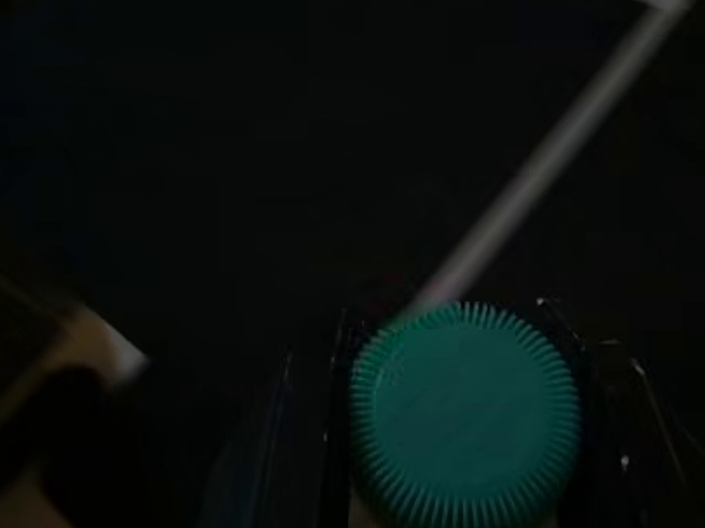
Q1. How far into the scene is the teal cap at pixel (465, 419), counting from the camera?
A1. 3.1 inches

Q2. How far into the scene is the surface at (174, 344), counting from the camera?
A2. 41.6 inches

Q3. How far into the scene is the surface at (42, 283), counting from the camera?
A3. 42.2 inches

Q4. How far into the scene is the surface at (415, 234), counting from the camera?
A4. 41.1 inches

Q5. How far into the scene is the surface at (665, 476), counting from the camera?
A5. 2.7 inches

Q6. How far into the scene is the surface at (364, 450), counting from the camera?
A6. 3.3 inches

